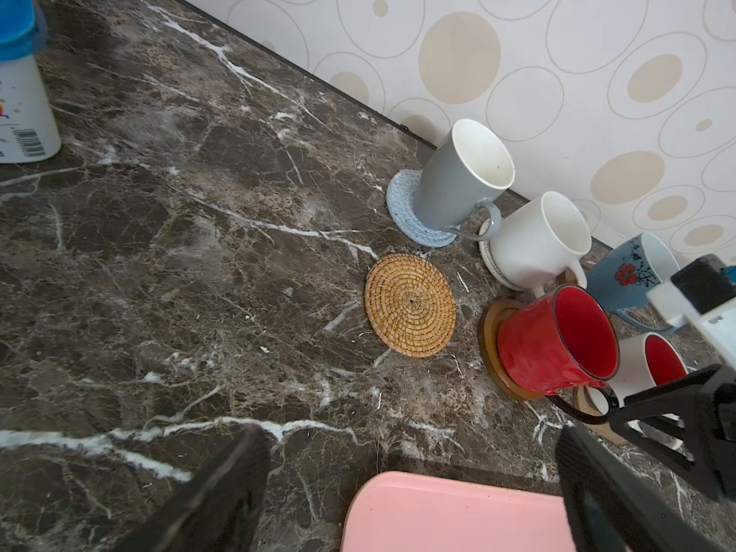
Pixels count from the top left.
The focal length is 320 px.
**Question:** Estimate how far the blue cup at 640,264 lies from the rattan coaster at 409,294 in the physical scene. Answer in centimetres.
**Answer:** Just about 29.6 centimetres.

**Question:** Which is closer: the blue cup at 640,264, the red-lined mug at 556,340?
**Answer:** It looks like the red-lined mug is nearer.

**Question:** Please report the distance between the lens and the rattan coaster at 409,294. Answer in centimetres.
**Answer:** 33.8 centimetres, roughly.

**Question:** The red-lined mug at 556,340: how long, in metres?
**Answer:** Approximately 0.116 metres.

